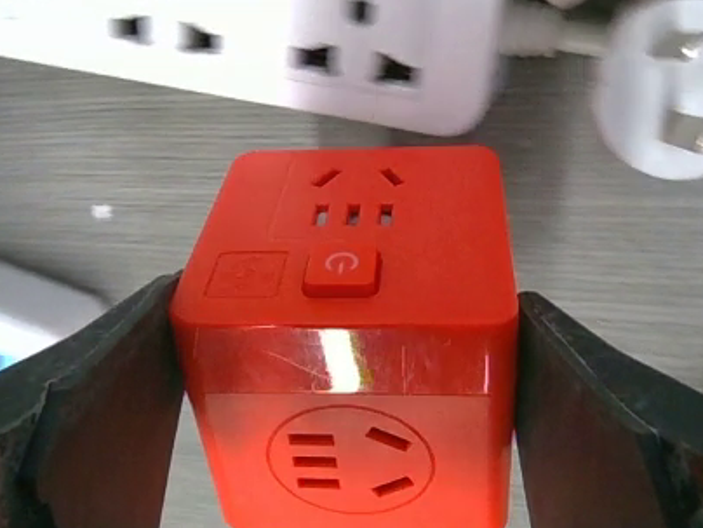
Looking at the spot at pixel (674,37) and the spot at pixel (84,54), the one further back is the spot at pixel (84,54).
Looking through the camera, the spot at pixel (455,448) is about 5.2 inches away.
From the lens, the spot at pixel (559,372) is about 4.3 inches away.
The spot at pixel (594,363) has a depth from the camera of 4.0 inches.
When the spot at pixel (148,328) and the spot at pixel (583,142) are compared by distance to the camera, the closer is the spot at pixel (148,328).
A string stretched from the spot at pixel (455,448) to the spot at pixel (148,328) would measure 2.2 inches.
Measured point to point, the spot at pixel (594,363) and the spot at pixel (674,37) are 2.9 inches apart.
